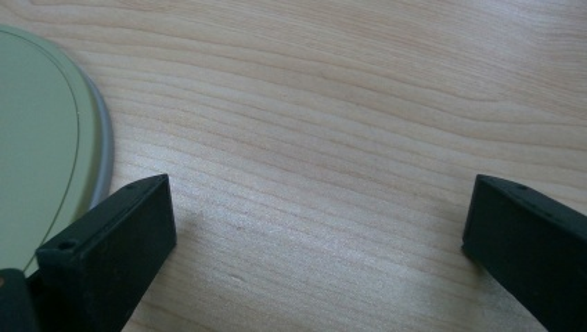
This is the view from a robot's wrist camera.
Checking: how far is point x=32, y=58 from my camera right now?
The camera is 11.8 cm from point x=32, y=58.

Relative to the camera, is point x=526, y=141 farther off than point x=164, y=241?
yes

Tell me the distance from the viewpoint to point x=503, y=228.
7.0 cm or so.

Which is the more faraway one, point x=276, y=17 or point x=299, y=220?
Point x=276, y=17, by depth.

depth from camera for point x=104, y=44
Somewhere near 13.4 cm.

